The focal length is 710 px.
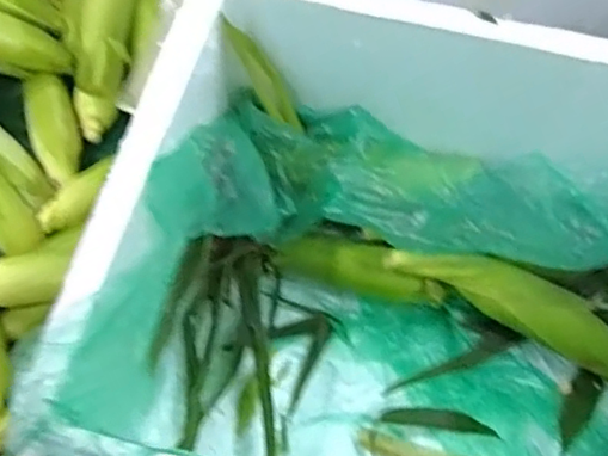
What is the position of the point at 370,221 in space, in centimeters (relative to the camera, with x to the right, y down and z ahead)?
(6.4, -0.5, 70.7)

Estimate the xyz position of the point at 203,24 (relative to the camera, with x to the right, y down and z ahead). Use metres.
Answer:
(-0.088, -0.174, 0.615)

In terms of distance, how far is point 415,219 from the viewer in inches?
27.88

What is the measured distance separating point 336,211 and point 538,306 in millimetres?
227

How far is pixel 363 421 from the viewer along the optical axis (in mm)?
742

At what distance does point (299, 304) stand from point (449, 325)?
0.543 feet

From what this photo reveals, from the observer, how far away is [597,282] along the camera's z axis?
772mm

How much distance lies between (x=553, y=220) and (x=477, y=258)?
0.267 feet

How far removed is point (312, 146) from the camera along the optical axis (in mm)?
739

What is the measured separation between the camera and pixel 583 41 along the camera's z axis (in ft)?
2.034

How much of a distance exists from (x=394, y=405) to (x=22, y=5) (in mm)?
675

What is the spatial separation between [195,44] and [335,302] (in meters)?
0.328

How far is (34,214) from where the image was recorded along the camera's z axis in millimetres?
809

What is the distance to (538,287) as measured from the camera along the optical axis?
2.418 feet

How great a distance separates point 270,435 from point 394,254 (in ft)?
0.754

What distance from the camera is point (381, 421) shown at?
29.03 inches

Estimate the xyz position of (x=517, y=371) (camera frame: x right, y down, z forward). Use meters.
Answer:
(0.226, 0.155, 0.768)

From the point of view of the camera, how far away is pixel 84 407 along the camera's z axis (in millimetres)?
519
